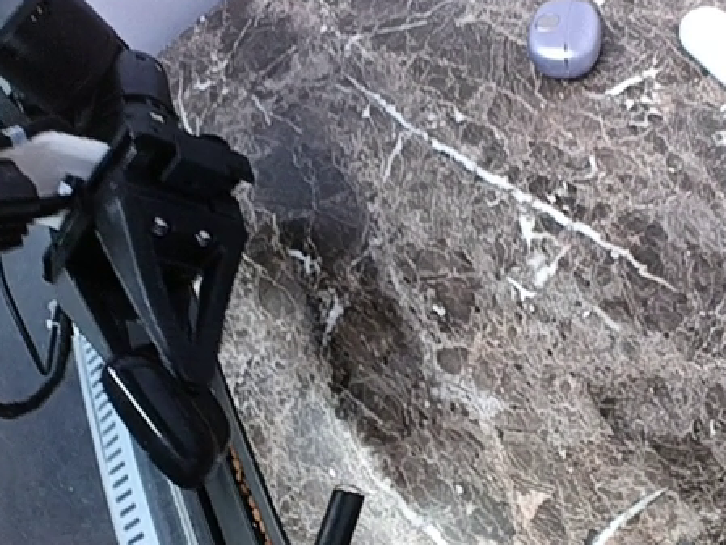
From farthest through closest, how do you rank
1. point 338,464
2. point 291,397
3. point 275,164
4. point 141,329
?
point 275,164
point 291,397
point 338,464
point 141,329

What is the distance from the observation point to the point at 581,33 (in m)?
0.304

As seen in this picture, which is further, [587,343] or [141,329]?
[587,343]

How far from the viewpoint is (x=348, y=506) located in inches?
3.65

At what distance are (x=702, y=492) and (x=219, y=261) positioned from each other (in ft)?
0.776

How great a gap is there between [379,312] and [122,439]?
0.208m

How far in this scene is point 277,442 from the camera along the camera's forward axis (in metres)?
0.307

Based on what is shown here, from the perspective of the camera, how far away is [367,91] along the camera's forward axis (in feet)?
1.287

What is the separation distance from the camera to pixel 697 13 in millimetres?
273

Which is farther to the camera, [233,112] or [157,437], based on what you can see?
[233,112]

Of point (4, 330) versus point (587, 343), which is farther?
point (4, 330)

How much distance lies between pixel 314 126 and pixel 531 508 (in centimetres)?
29.7

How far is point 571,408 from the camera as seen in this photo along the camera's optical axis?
0.808 feet

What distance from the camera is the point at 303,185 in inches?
15.02

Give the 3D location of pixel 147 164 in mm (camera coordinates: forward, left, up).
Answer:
(212, 87, 45)

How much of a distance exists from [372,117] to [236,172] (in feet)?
0.555

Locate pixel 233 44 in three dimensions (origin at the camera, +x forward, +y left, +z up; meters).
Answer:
(0.506, 0.125, 0.226)

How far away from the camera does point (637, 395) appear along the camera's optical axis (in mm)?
234

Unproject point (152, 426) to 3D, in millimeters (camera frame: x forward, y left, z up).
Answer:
(163, 67, -48)

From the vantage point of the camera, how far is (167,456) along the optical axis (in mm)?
161

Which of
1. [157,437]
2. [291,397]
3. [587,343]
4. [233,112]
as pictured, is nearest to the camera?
[157,437]

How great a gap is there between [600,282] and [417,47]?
0.227m

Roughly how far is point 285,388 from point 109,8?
0.506 metres
